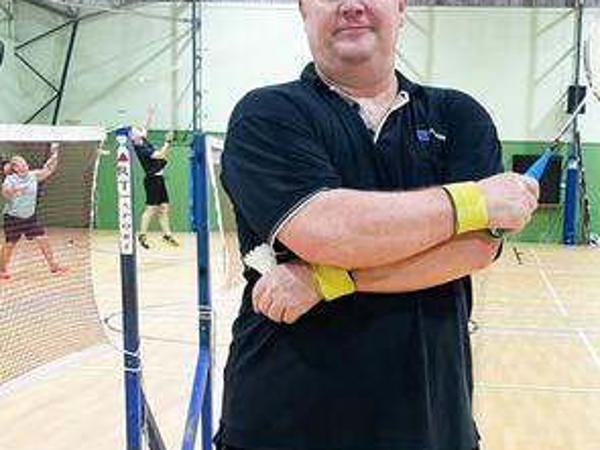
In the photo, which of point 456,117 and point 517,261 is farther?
point 517,261

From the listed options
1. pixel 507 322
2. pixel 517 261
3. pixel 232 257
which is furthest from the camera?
pixel 517 261

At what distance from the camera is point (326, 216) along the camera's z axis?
5.62ft

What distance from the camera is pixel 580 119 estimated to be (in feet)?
77.8

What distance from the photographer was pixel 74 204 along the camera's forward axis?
12573mm

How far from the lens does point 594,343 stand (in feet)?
31.5

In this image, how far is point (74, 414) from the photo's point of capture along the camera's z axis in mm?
6649

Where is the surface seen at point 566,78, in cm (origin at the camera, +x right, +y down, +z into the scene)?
(748, -411, 2336)

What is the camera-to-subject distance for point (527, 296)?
13338 millimetres

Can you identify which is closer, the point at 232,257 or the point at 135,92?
the point at 232,257

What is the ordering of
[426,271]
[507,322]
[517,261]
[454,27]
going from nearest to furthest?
[426,271]
[507,322]
[517,261]
[454,27]

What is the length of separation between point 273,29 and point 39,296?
15094 mm

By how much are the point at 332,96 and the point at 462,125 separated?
0.31 m

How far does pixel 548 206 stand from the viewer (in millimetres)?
23650

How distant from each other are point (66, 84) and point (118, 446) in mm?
21801

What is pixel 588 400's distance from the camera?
705 centimetres

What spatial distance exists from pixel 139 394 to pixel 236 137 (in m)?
2.02

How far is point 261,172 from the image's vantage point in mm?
1792

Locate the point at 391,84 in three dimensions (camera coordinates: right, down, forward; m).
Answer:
(0.22, -0.33, 2.00)

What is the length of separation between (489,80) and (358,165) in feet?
74.8

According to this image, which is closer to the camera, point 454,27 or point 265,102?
point 265,102

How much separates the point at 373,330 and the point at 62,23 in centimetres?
2595

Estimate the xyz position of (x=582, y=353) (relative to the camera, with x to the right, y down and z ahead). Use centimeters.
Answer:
(313, 141, 902)
